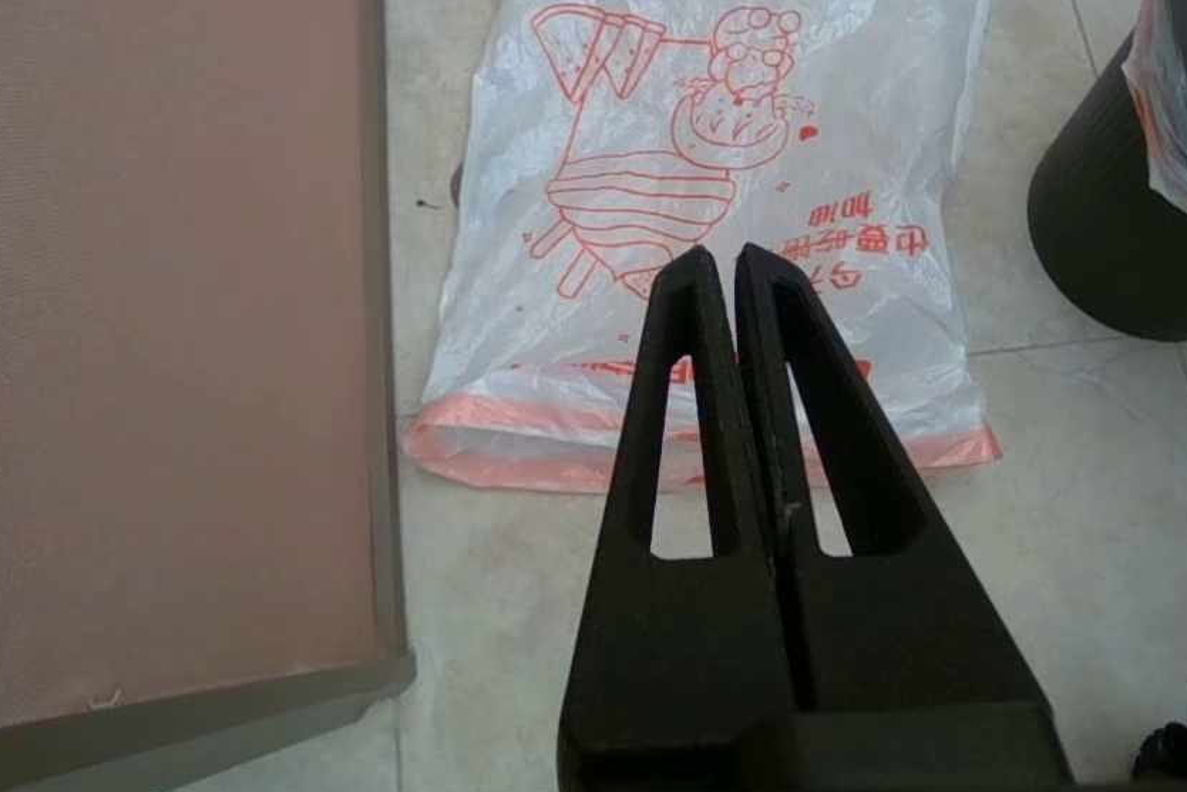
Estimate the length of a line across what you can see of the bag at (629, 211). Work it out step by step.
Actual span ≈ 35.6 cm
Edges: (459, 202), (941, 230)
Span in the image = √((941 − 459)² + (230 − 202)²) = 483 px
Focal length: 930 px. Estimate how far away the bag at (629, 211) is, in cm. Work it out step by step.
Distance from the camera = focal length × actual span / span in the image = 930 × 35.6 / 483 = 68.5 cm
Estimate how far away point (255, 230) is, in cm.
47.6
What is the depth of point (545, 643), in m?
0.639
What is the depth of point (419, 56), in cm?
77.5
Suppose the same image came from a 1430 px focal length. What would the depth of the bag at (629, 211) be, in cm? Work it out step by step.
Distance from the camera = focal length × actual span / span in the image = 1430 × 35.6 / 483 = 105.4 cm
